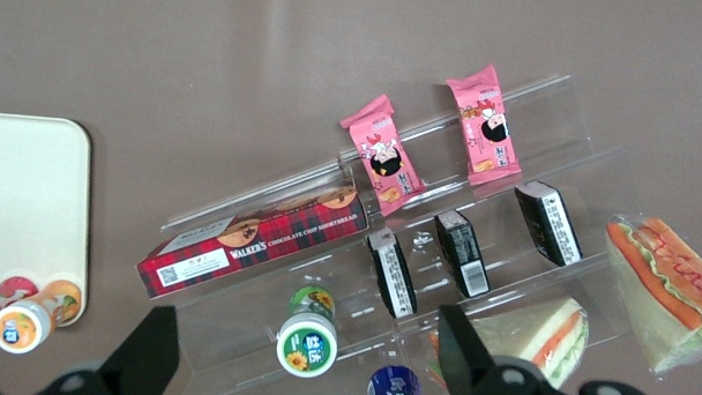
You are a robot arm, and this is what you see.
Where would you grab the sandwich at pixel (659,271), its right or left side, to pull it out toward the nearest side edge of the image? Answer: Right
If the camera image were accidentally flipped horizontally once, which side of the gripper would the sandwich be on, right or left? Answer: Left
